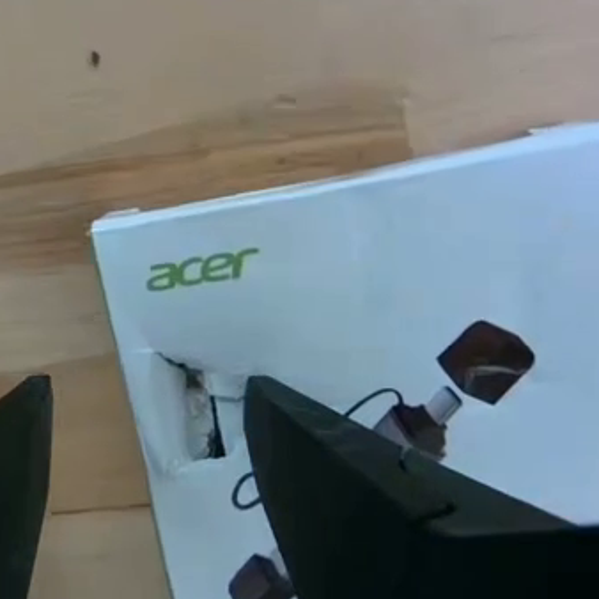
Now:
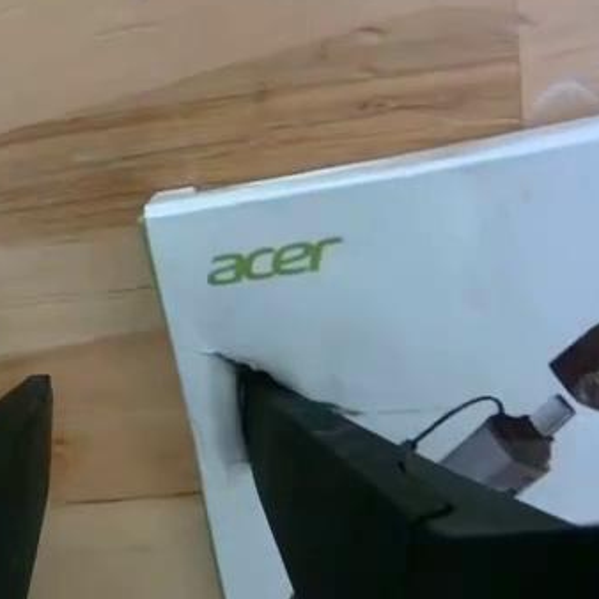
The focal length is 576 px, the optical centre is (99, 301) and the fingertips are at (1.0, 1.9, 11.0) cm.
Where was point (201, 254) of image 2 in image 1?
[140, 263]
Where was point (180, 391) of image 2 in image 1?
[126, 393]
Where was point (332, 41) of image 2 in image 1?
[252, 109]
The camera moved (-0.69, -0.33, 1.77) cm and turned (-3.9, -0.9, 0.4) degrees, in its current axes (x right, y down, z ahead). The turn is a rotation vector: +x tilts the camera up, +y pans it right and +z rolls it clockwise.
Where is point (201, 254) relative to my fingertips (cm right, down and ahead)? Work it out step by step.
Match in image 1: (140, 263)
Lens distortion: small
Corrected for the turn = (140, 263) rotated by (3.9, 0.9, -0.4) degrees = (149, 223)
Parallax in x = 149 − 201 = -52 px
Pixels from centre = 149 − 99 = 50 px
Depth = (focal length × move right − pixels from centre × move ahead) ÷ parallax = (576 × (-0.69) − 50 × 1.77) ÷ (-52) = (-397.44 − 88.5) ÷ (-52) = -485.94 ÷ (-52) = 9.3 cm
Right of the camera = (x − centre x) × depth ÷ focal length = (201 − 99) × 9.3 ÷ 576 = 1.6 cm
Down from the camera = (y − centre y) × depth ÷ focal length = (254 − 301) × 9.3 ÷ 576 = -0.8 cm
From the fingertips = (right, down, depth) − fingertips = (1.6, -0.8, 9.3) − (1.0, 1.9, 11.0) = (0.6, -2.7, -1.7) cm
Between the fingers? no
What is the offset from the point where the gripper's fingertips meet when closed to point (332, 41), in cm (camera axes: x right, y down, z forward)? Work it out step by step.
Match in image 1: (252, 109)
Lens distortion: small
Corrected for the turn = (252, 109) rotated by (3.9, 0.9, -0.4) degrees = (264, 62)
Parallax in x = 264 − 332 = -68 px
Pixels from centre = 264 − 99 = 165 px
Depth = (focal length × move right − pixels from centre × move ahead) ÷ parallax = (576 × (-0.69) − 165 × 1.77) ÷ (-68) = (-397.44 − 292.05) ÷ (-68) = -689.49 ÷ (-68) = 10.1 cm
Right of the camera = (x − centre x) × depth ÷ focal length = (332 − 99) × 10.1 ÷ 576 = 4.1 cm
Down from the camera = (y − centre y) × depth ÷ focal length = (41 − 301) × 10.1 ÷ 576 = -4.6 cm
From the fingertips = (right, down, depth) − fingertips = (4.1, -4.6, 10.1) − (1.0, 1.9, 11.0) = (3.1, -6.5, -0.9) cm
Between the fingers? no
